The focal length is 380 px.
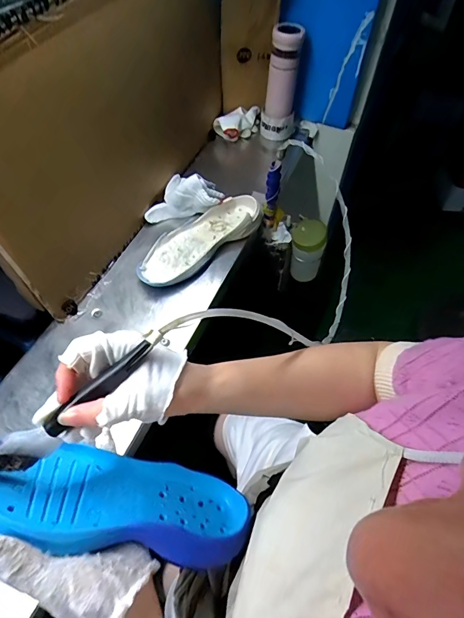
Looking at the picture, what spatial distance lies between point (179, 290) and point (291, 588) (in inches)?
21.09

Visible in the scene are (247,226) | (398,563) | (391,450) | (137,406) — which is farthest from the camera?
(247,226)

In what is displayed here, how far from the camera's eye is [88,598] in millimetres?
262

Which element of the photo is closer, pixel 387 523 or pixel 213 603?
pixel 387 523

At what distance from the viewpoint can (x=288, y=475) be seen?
1.020 ft

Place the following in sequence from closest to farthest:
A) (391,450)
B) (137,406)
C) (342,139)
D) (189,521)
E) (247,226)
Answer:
(391,450)
(137,406)
(189,521)
(247,226)
(342,139)

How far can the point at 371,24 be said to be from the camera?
2.534 ft

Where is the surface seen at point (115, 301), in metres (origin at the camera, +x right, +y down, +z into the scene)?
(-0.214, -0.014, 0.696)

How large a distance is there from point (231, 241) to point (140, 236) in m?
0.19

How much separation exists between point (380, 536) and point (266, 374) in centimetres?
24.8

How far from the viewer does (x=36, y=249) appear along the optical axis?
60.6cm

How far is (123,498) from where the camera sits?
0.34 m

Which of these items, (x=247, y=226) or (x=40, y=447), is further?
(x=247, y=226)

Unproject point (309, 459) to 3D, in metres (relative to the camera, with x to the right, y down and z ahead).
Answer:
(0.061, 0.120, 0.301)

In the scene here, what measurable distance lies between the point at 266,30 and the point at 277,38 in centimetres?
2.8

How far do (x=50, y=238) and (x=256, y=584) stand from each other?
571 millimetres

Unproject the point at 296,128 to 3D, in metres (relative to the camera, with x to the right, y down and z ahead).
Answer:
(0.176, -0.496, 1.041)

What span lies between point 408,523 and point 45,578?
273 mm

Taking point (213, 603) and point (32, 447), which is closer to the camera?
point (32, 447)

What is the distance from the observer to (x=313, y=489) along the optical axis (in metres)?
0.27

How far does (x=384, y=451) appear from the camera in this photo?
24.9 centimetres

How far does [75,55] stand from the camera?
1.991 ft

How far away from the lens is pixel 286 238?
0.85m
